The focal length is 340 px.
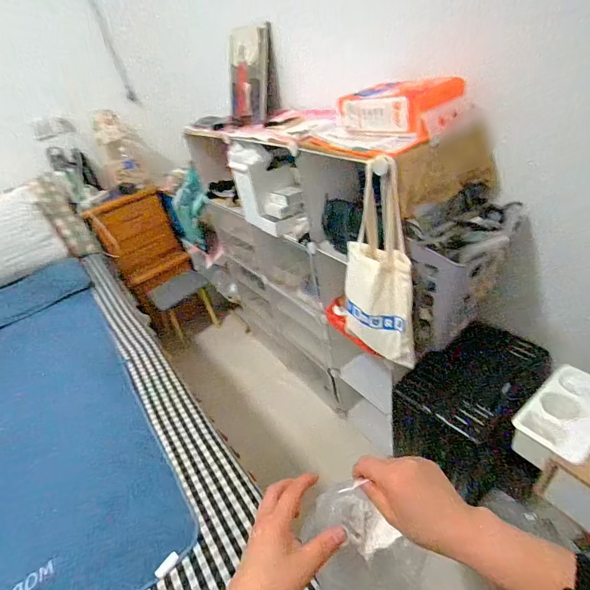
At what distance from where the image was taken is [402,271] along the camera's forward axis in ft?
2.508

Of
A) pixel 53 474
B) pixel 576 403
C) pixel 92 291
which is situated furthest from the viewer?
pixel 92 291

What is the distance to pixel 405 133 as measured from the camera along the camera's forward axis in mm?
757

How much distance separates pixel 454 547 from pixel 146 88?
2424mm

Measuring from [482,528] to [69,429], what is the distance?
1.043m

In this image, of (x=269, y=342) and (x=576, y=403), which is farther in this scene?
(x=269, y=342)

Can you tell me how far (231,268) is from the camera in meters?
1.925

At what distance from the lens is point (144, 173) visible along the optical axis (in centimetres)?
197.3

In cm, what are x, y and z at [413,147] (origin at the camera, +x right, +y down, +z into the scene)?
(24.5, -30.4, 70.5)

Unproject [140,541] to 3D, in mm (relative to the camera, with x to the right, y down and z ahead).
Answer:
(-307, 488, 677)

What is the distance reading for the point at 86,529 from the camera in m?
0.724

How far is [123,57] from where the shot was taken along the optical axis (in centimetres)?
187.3

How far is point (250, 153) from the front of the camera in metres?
1.122

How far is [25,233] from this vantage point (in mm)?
1628

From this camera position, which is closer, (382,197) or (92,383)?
(382,197)

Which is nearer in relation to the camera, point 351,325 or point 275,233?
point 351,325

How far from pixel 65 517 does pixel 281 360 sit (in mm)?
1158

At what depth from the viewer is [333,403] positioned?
162.1 centimetres

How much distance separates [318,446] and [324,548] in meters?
1.362

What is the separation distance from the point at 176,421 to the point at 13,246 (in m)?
1.361

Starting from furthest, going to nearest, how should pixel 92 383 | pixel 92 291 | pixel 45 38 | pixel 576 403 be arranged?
1. pixel 45 38
2. pixel 92 291
3. pixel 92 383
4. pixel 576 403

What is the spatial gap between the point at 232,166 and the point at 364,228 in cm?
61.7

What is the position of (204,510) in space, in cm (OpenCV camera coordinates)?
(-18.3, 43.6, 69.1)
